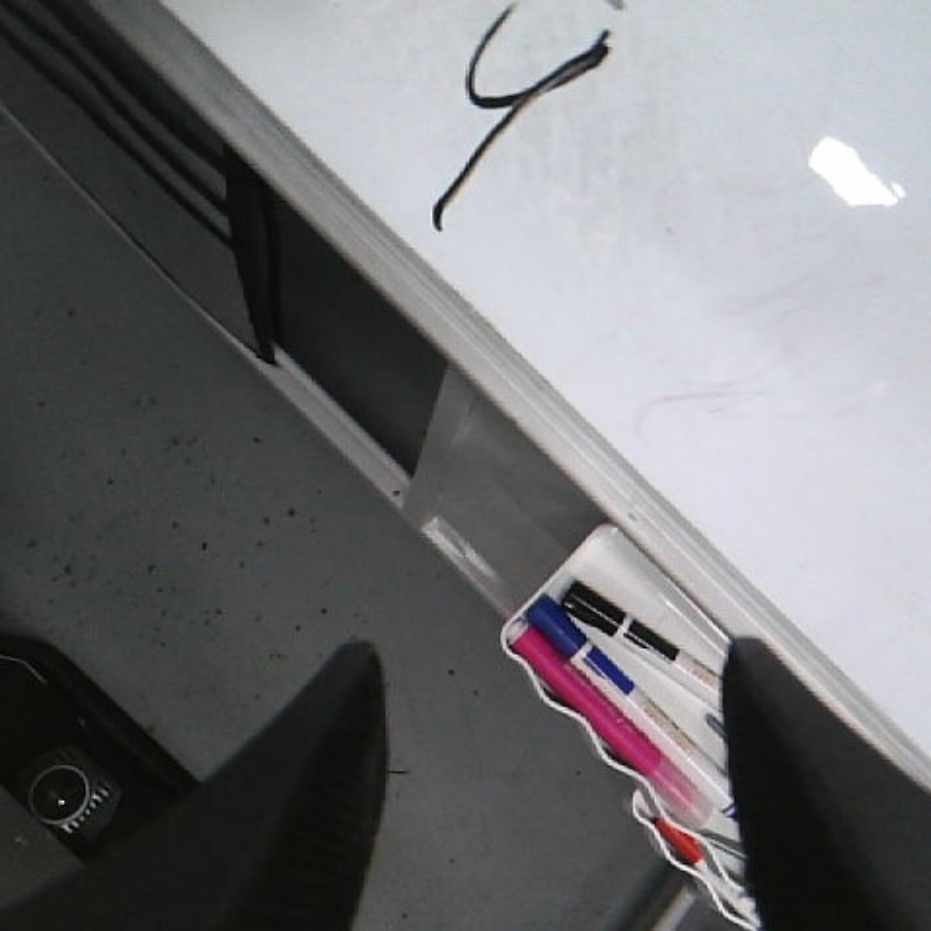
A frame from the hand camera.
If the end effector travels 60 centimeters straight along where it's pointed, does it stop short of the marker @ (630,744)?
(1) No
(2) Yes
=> 1
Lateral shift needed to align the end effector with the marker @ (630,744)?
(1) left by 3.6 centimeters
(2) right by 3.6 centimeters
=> 2
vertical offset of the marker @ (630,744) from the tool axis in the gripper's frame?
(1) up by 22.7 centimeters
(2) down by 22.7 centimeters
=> 2
